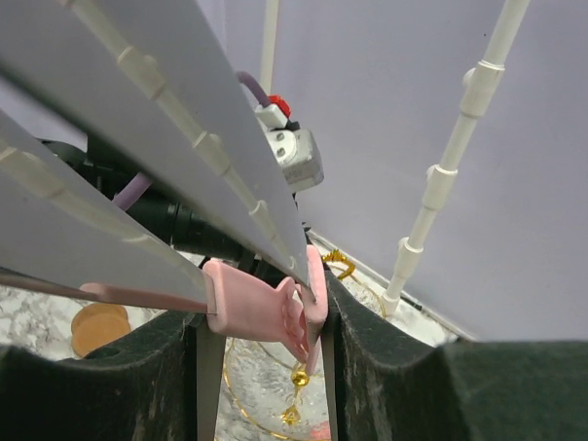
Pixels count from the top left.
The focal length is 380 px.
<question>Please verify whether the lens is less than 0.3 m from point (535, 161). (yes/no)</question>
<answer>No</answer>
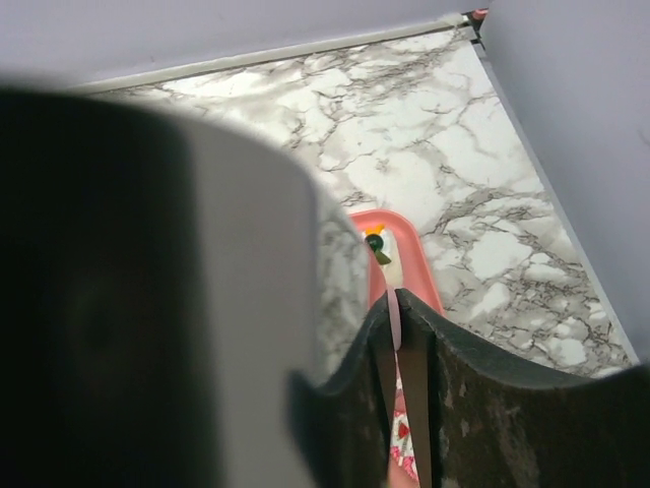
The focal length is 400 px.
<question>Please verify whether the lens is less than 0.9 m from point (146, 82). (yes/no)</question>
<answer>Yes</answer>
